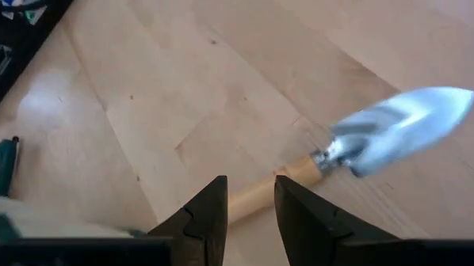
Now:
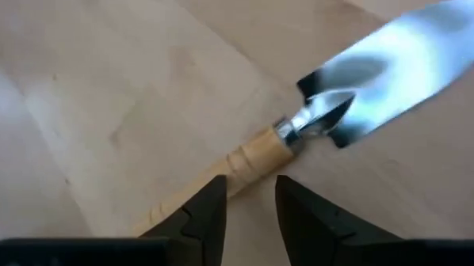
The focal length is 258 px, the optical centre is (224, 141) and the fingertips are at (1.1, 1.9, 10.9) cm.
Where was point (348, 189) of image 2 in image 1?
[360, 206]
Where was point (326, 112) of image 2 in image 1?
[348, 150]
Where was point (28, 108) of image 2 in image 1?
[108, 119]
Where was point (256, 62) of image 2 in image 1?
[297, 105]
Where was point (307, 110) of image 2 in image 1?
[336, 146]
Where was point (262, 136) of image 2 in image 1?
[301, 160]
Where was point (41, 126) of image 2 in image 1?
[117, 133]
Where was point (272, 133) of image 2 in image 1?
[308, 159]
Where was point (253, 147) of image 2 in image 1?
[293, 168]
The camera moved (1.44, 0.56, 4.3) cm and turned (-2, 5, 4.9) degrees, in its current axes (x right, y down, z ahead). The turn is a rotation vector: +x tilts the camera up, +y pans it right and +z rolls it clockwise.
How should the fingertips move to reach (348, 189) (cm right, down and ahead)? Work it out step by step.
Same point in image 1: (360, 206)
Lens distortion: small
Corrected for the turn = (360, 206) rotated by (2, -5, -4.9) degrees = (336, 184)
Disparity in x = 336 - 348 = -12 px
Pixels from centre = 336 - 224 = 112 px
Depth = (focal length * move right - pixels from centre * move ahead) / disparity = (258 * 1.44 - 112 * 4.3) / (-12) = (371.52 - 481.6) / (-12) = -110.08 / (-12) = 9.2 cm
Right of the camera = (x - centre x) * depth / focal length = (348 - 224) * 9.2 / 258 = 4.4 cm
Down from the camera = (y - centre y) * depth / focal length = (189 - 141) * 9.2 / 258 = 1.7 cm
Offset = (right, down, depth) - fingertips = (4.4, 1.7, 9.2) - (1.1, 1.9, 10.9) = (3.3, -0.2, -1.7) cm
Between the fingers? maybe
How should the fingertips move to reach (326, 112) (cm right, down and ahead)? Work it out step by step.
Same point in image 1: (348, 150)
Lens distortion: small
Corrected for the turn = (348, 150) rotated by (2, -5, -4.9) degrees = (321, 132)
Disparity in y = 132 - 112 = 20 px
Pixels from centre = 132 - 141 = -9 px
Depth = (focal length * move down - pixels from centre * move ahead) / disparity = (258 * 0.56 - (-9) * 4.3) / 20 = (144.48 - (-38.7)) / 20 = 183.18 / 20 = 9.2 cm
Right of the camera = (x - centre x) * depth / focal length = (326 - 224) * 9.2 / 258 = 3.6 cm
Down from the camera = (y - centre y) * depth / focal length = (112 - 141) * 9.2 / 258 = -1.0 cm
Offset = (right, down, depth) - fingertips = (3.6, -1.0, 9.2) - (1.1, 1.9, 10.9) = (2.5, -2.9, -1.7) cm
Between the fingers? no
